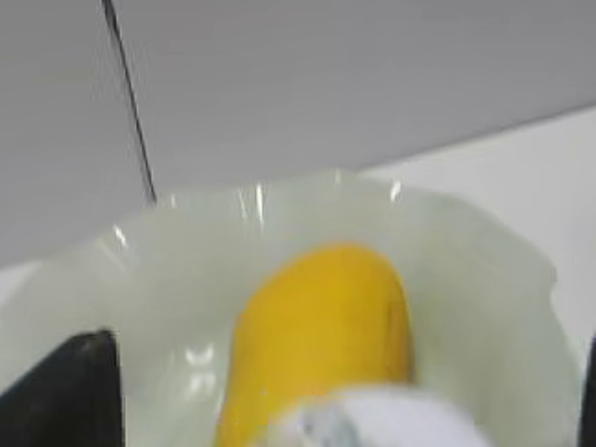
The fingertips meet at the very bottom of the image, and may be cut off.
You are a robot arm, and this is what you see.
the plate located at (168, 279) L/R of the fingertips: Left.
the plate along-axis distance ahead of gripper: 9.2 inches.
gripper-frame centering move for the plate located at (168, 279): 2.7 inches left and 4.2 inches down.
